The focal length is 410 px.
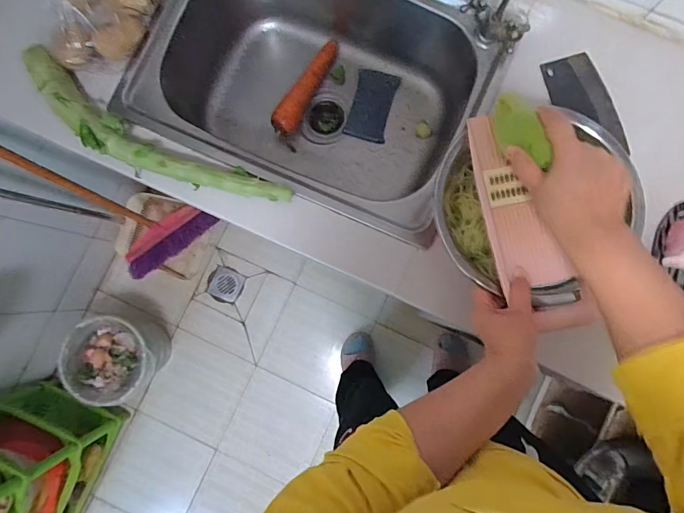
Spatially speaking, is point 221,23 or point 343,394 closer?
point 221,23

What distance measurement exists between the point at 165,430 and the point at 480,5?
1.459 metres

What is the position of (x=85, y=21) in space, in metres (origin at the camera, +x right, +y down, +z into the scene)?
(-0.392, -0.359, 0.632)

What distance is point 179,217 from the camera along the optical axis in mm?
1398

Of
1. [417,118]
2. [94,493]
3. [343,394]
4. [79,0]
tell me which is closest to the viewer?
[79,0]

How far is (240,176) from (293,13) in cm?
41.8

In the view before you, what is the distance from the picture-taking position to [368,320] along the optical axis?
1.374m

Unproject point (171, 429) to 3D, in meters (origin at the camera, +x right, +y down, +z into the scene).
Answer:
(-0.569, 0.579, 1.383)

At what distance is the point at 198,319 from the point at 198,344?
0.275 feet

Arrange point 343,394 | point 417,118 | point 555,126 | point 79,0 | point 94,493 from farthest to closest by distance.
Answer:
point 94,493 > point 343,394 > point 417,118 > point 79,0 > point 555,126

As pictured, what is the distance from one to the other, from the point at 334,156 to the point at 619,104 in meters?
0.509

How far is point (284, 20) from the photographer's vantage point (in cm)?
83.7

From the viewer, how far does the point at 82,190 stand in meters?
1.097

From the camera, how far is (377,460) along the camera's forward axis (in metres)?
0.345

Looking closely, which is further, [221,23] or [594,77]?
[221,23]

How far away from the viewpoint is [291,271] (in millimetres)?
1426

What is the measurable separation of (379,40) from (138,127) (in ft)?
1.628

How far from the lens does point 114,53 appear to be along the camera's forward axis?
2.211 feet

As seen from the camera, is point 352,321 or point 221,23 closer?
point 221,23

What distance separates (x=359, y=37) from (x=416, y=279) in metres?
0.532

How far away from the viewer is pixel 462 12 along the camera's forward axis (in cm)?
65.7

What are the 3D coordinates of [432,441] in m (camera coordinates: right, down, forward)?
(0.085, 0.174, 0.389)

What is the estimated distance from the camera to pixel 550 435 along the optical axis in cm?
118.0
